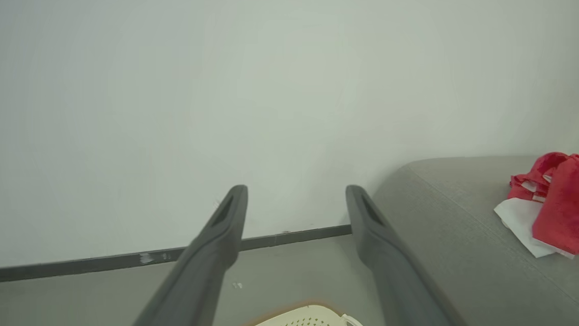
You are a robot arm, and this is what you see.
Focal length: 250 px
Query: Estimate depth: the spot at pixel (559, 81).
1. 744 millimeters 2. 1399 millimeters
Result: 1
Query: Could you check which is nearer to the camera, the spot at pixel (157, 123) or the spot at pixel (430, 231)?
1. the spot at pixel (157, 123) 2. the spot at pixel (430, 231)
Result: 1
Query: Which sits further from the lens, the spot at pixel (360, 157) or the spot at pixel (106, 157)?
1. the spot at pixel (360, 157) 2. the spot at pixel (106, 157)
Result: 1
